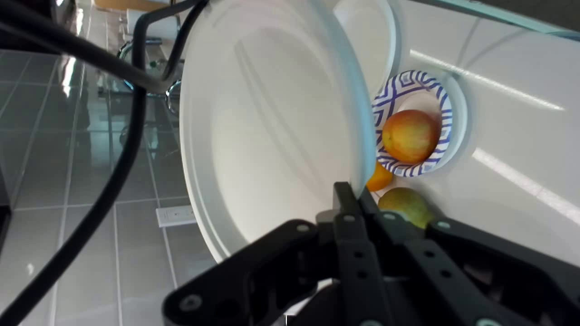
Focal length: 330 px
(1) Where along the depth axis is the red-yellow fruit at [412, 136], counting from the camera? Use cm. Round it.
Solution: 45
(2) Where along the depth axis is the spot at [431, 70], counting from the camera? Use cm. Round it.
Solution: 47
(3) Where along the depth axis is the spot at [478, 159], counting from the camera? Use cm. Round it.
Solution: 42
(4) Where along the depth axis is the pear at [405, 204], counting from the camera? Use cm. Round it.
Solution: 48
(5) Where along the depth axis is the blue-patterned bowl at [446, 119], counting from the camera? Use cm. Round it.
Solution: 43
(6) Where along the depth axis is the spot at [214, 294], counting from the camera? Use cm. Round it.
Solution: 9
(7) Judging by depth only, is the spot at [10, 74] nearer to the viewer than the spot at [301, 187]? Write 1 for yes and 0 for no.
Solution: 0
